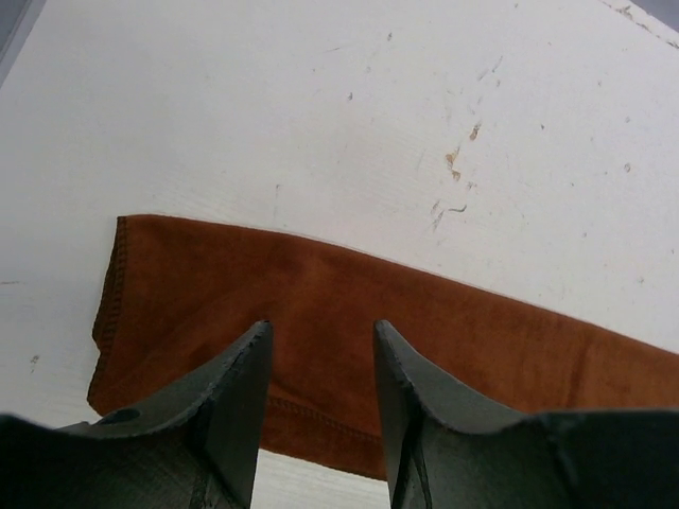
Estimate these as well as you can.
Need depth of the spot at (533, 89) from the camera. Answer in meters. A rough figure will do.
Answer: 0.36 meters from the camera.
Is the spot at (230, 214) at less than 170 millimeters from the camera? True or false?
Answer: false
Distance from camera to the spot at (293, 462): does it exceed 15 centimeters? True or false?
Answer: true
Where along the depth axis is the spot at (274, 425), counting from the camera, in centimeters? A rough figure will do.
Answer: It's roughly 28 centimeters from the lens.
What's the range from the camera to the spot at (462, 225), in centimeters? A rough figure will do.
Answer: About 33 centimeters from the camera.
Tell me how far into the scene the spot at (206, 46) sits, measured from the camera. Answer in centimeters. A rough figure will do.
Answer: I'd say 29 centimeters.
